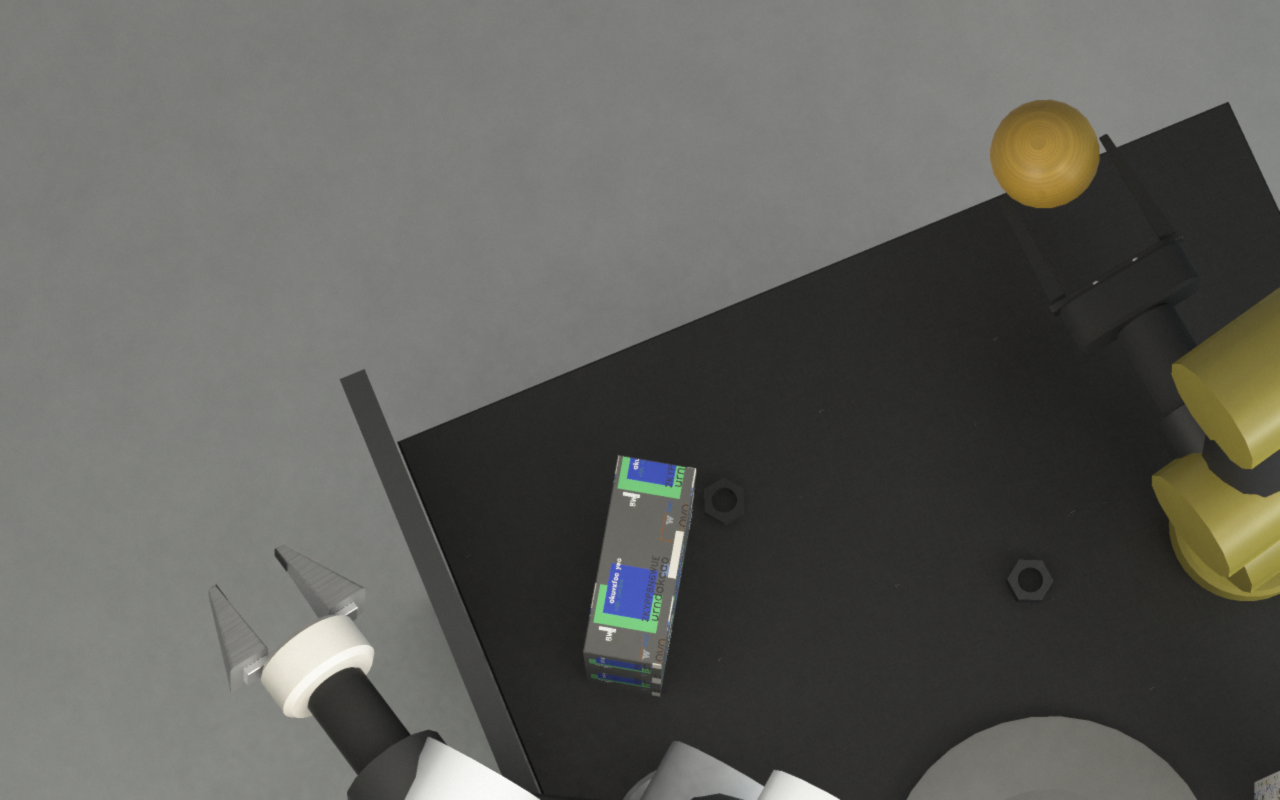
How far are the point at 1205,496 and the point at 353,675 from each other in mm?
627

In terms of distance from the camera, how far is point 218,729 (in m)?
3.62

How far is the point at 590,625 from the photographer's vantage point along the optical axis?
2535mm

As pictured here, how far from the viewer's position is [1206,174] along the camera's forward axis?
2.82 m

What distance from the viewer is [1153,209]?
256.4cm

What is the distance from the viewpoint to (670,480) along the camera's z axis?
8.383 ft

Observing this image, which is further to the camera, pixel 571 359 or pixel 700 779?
pixel 571 359

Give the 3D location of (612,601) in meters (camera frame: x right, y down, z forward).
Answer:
(-0.020, 0.149, 2.538)

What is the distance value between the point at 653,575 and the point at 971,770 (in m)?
0.35

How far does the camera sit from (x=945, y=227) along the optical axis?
2.82 metres

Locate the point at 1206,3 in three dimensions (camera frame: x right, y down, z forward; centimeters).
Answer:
(62.2, -43.5, 376.8)

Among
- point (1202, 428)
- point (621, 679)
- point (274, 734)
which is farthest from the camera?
point (274, 734)

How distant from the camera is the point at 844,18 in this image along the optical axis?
12.353ft

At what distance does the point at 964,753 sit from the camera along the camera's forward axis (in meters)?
2.72

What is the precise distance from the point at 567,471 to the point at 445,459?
99mm

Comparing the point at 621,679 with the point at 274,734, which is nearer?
the point at 621,679

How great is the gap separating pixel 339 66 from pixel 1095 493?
1.28 metres

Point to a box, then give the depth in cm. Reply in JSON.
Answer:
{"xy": [639, 575], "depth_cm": 254.2}
